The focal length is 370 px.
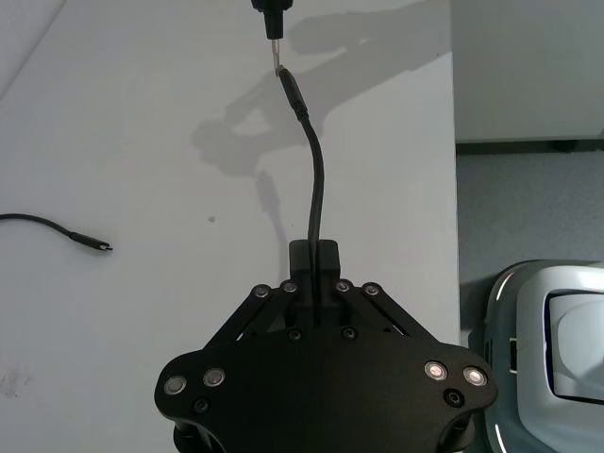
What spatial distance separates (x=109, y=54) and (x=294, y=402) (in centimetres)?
53.3

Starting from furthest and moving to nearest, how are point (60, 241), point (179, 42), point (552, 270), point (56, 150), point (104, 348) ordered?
point (552, 270) > point (179, 42) > point (56, 150) > point (60, 241) > point (104, 348)

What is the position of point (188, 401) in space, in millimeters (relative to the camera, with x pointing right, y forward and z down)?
(-32, 106, 50)

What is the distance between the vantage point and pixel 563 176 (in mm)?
972

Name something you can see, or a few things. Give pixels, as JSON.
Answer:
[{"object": "cable", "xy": [316, 180]}]

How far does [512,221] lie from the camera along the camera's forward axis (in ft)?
2.984

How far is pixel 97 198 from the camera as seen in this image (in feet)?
1.069

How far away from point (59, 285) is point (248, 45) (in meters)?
0.357

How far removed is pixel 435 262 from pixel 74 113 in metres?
0.403

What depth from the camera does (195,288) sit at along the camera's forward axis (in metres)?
0.265

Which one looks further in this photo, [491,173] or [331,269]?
[491,173]

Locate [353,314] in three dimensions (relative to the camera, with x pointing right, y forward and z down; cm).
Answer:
(2.0, 14.4, 3.4)

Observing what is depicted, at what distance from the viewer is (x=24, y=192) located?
0.336 m

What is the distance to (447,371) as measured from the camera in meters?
0.113

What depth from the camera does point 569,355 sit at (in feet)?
2.055

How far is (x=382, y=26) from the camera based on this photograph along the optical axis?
460mm

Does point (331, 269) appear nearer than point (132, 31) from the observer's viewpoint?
Yes

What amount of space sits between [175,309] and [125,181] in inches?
5.75
